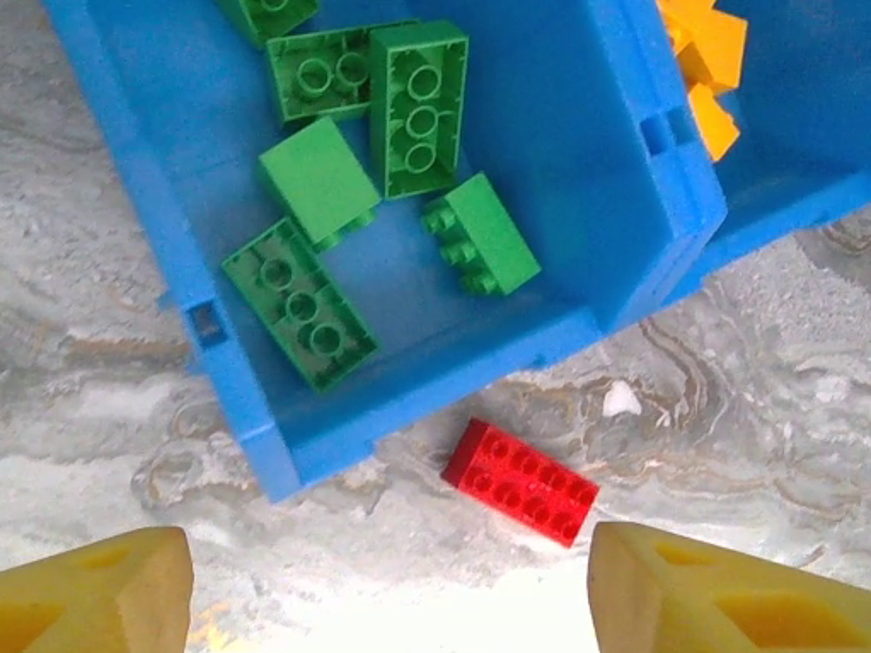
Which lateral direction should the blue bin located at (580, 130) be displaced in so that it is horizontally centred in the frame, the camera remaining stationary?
left
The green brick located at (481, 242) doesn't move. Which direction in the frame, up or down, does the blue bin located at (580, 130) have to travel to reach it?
down
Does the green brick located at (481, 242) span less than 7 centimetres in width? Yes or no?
yes
